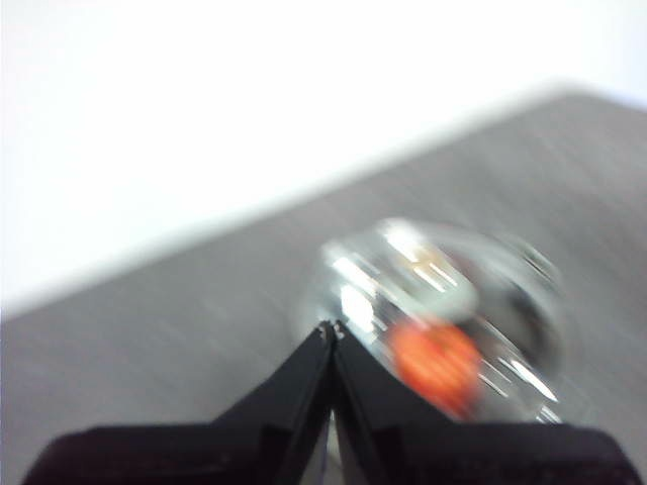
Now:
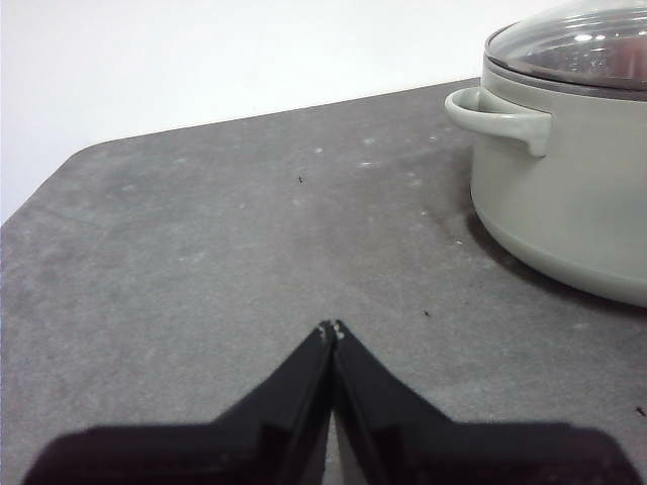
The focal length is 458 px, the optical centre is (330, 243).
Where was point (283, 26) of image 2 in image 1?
[111, 203]
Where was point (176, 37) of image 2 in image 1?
out of view
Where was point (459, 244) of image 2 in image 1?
hidden
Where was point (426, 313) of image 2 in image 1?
out of view
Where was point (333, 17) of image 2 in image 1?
[159, 186]
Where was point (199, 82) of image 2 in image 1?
[33, 268]
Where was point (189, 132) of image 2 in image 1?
[32, 320]
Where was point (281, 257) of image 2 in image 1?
out of view
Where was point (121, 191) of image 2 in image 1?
out of view
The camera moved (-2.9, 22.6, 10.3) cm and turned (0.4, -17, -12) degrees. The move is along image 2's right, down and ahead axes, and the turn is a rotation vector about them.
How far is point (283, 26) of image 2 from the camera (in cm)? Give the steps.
Same point in image 1: (111, 203)
Lens distortion: small
With the camera's turn undone = (111, 203) rotated by (-0.4, 17, 12) degrees = (272, 182)
Parallax in y = 182 - 26 = 156 px
Pixels from centre = 182 - 243 = -61 px
Depth = (focal length * move down - pixels from centre * move ahead) / parallax = (458 * 22.6 - (-61) * 10.3) / 156 = (10350.8 - (-628.3)) / 156 = 10979.1 / 156 = 70.4 cm
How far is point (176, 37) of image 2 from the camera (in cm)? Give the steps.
Same point in image 1: out of view, so can't triangulate
Depth by eye ~ 69.5 cm
